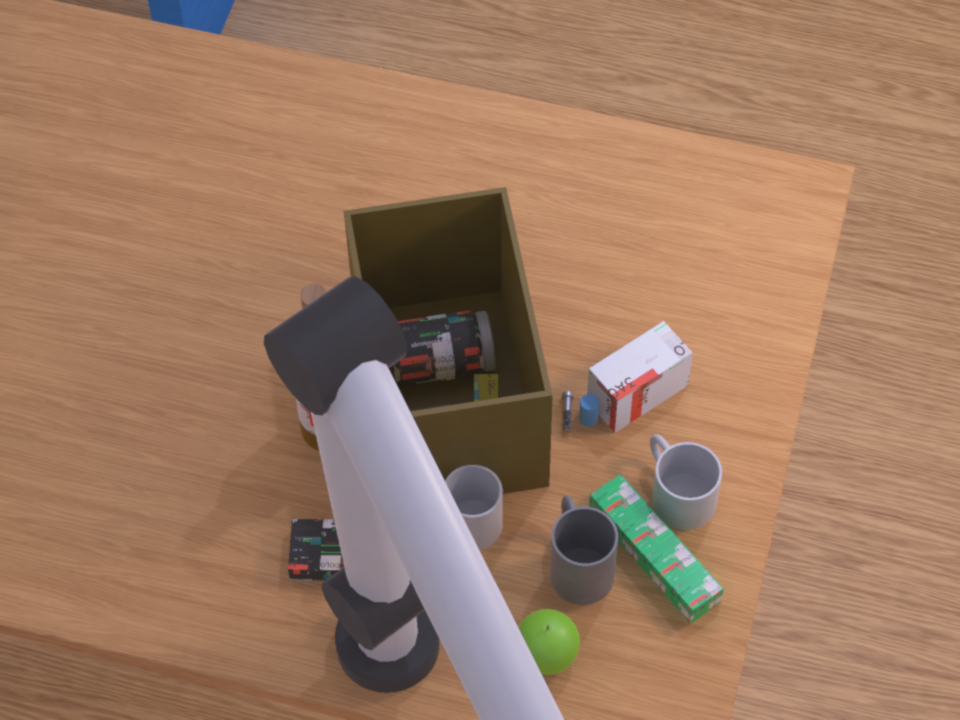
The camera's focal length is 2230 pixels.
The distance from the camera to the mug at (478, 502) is 2.73m.
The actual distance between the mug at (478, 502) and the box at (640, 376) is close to 0.25m.
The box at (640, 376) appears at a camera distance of 2.74m.
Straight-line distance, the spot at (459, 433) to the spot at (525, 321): 0.17m.
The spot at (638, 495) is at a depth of 2.70m.
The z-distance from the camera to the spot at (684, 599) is 2.62m.
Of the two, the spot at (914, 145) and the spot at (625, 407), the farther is the spot at (914, 145).
